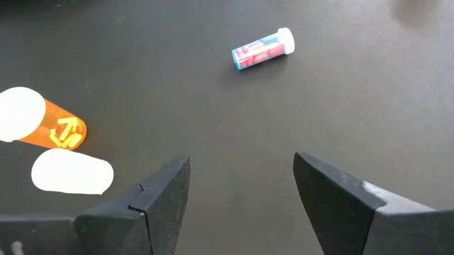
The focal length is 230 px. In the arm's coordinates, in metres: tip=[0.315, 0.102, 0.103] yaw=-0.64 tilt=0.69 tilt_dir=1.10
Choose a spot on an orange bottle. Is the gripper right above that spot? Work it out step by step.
Orange bottle: at (46, 126)
Where the gripper would land: (253, 184)
Gap right in the image ~ -0.174 m
Gap up in the image ~ 0.044 m
Image right, in the arm's axes = (cos(yaw), sin(yaw)) = (cos(-0.64), sin(-0.64)) = (0.802, -0.597)
Image up, in the arm's axes = (-sin(yaw), cos(yaw)) = (0.597, 0.802)
Move = gap right * image right + gap up * image up = -0.174 * (0.802, -0.597) + 0.044 * (0.597, 0.802) = (-0.113, 0.139) m
New position = tip + move = (0.315, 0.102) + (-0.113, 0.139) = (0.202, 0.241) m
Distance to move = sqrt((-0.113)**2 + 0.139**2) = 0.179 m
Lined up (within 0.02 m)? 0.179 >= 0.02, so no
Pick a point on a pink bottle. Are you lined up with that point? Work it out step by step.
Pink bottle: at (262, 49)
Where the gripper would land: (253, 184)
Gap right in the image ~ 0.015 m
Gap up in the image ~ 0.136 m
Image right, in the arm's axes = (cos(yaw), sin(yaw)) = (cos(-0.64), sin(-0.64)) = (0.802, -0.597)
Image up, in the arm's axes = (-sin(yaw), cos(yaw)) = (0.597, 0.802)
Move = gap right * image right + gap up * image up = 0.015 * (0.802, -0.597) + 0.136 * (0.597, 0.802) = (0.093, 0.100) m
New position = tip + move = (0.315, 0.102) + (0.093, 0.100) = (0.408, 0.202) m
Distance to move = sqrt(0.093**2 + 0.100**2) = 0.137 m
Lined up (within 0.02 m)? 0.137 >= 0.02, so no
